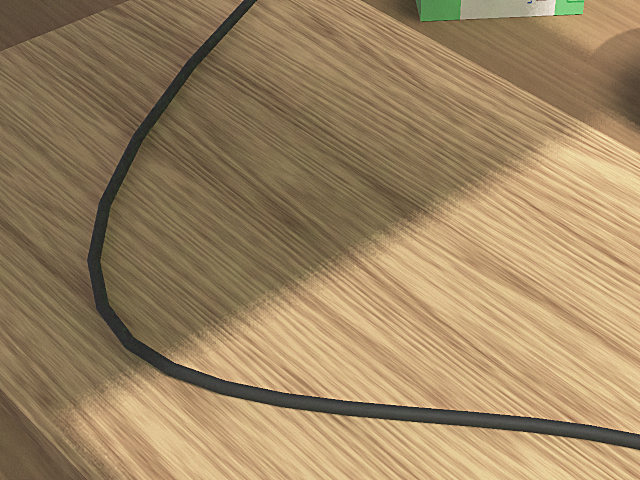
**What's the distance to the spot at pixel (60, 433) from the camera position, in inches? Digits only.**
16.3

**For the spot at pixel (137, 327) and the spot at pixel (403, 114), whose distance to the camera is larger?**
spot at pixel (403, 114)

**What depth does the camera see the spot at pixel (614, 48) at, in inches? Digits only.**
23.5

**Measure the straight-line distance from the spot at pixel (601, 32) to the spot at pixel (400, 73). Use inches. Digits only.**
3.9

